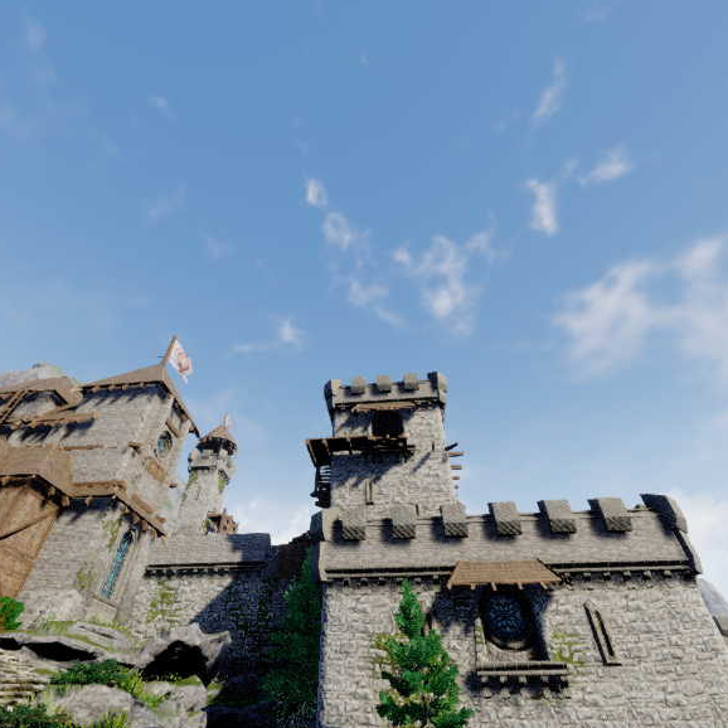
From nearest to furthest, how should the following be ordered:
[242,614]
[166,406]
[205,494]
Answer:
[166,406] < [242,614] < [205,494]

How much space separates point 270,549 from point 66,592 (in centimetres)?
1905

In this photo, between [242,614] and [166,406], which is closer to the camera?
[166,406]

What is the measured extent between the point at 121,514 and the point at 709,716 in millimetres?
31606

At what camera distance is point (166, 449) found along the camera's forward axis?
30964 mm

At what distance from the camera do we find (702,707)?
61.0 feet

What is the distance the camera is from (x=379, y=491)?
32.4 meters

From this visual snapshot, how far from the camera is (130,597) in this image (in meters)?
25.1

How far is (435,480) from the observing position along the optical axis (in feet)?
107

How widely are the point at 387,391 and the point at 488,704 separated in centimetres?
2352

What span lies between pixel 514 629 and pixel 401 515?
7.98 m

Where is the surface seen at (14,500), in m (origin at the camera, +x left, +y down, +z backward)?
(19.05, 7.51, -21.27)

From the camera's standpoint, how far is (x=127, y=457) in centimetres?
2646

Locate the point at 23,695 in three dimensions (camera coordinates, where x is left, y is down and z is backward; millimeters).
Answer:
(9036, 8825, -10406)

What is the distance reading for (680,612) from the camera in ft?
68.9

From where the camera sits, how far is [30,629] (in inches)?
741

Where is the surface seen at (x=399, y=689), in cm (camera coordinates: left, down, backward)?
(-149, 1388, -1731)

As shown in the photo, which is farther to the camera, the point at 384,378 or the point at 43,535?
the point at 384,378

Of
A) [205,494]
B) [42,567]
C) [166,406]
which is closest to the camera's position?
[42,567]

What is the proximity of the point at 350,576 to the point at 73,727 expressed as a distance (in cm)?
1391

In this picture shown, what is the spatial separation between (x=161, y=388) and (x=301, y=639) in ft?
67.4

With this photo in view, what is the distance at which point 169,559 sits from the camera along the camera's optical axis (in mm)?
37261

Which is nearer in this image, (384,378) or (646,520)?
(646,520)
